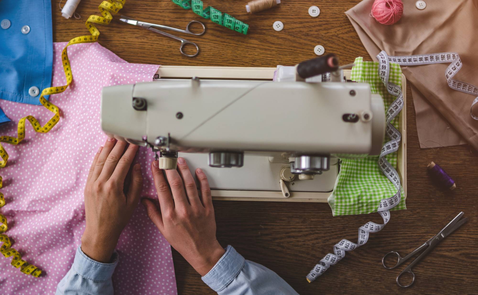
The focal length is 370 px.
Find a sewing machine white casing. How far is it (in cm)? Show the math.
Position in the image: (249, 128)
Edges: (100, 113), (382, 139)
Size in the image = √((382 − 100)² + (139 − 113)²) = 283 px
Physical size ≈ 33.8 cm
Depth = focal length × physical size / size in the image = 370 × 33.8 / 283 = 44.2 cm
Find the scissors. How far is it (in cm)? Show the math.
Position in the image: (161, 26)
Edges: (120, 18), (198, 47)
Size in the image = √((198 − 120)² + (47 − 18)²) = 83 px
Physical size ≈ 15.4 cm
Depth = focal length × physical size / size in the image = 370 × 15.4 / 83 = 68.7 cm
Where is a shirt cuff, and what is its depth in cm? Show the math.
Position in the image: (224, 269)
Edges: (209, 287), (238, 253)
Size in the image = √((238 − 209)² + (287 − 253)²) = 45 px
Physical size ≈ 7.1 cm
Depth = focal length × physical size / size in the image = 370 × 7.1 / 45 = 58.4 cm
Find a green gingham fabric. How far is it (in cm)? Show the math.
Position in the image: (366, 170)
Edges: (358, 213), (378, 63)
Size in the image = √((378 − 358)² + (213 − 63)²) = 151 px
Physical size ≈ 25.1 cm
Depth = focal length × physical size / size in the image = 370 × 25.1 / 151 = 61.5 cm
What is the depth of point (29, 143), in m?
0.669
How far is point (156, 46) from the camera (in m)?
0.694
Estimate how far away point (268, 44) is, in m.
0.700
